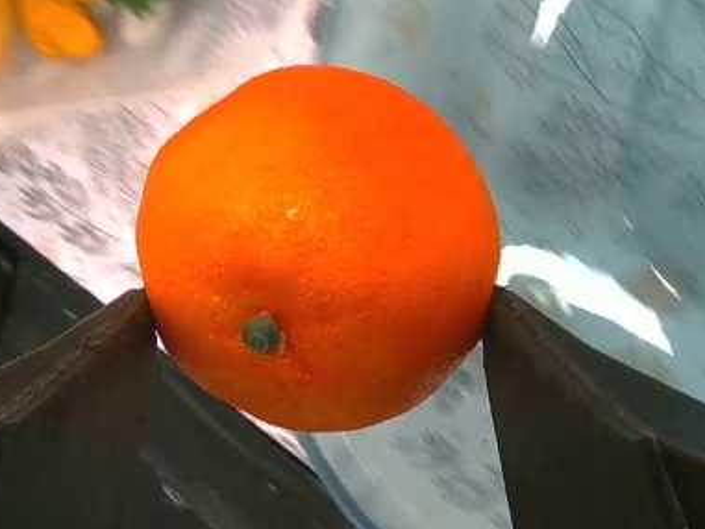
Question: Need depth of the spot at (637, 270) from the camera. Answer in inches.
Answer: Approximately 9.9 in.

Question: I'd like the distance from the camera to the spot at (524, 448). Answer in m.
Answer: Approximately 0.118 m.

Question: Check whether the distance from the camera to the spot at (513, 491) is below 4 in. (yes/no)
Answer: No.

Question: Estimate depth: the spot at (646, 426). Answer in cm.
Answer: Approximately 8.1 cm.

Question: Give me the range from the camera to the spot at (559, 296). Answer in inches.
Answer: Approximately 10.5 in.

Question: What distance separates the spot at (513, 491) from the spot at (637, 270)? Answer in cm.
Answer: Approximately 14.9 cm.

